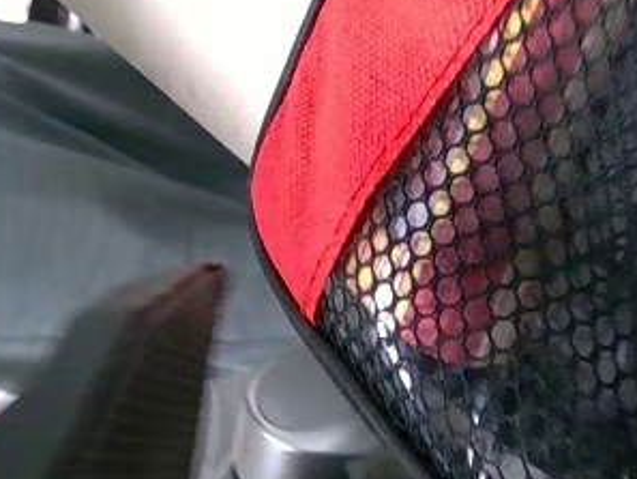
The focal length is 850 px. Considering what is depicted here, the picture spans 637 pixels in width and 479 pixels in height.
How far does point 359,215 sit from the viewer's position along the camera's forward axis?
0.429 feet

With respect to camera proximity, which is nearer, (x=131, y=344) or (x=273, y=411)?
(x=131, y=344)

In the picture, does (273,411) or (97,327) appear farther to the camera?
(273,411)

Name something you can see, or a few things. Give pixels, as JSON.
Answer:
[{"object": "black mesh pocket", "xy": [633, 228]}]

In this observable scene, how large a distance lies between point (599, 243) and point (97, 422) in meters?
0.059

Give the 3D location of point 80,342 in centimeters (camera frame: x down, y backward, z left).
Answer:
(0.9, -7.9, 2.1)

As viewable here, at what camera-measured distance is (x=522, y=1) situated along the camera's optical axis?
0.359 ft

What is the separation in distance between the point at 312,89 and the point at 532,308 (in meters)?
0.058

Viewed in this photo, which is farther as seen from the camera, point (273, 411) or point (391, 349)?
point (273, 411)

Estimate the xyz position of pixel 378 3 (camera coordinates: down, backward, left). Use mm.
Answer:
(-39, -137, -10)

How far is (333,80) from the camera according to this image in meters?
0.139

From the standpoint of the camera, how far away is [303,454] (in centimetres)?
36.6

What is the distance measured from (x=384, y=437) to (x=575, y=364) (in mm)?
39

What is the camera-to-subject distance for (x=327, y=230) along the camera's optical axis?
0.135 metres

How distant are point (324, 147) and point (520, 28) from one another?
40 mm

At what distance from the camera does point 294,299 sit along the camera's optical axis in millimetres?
142

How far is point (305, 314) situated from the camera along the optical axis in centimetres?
13.9

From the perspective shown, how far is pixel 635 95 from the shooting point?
9.4 cm
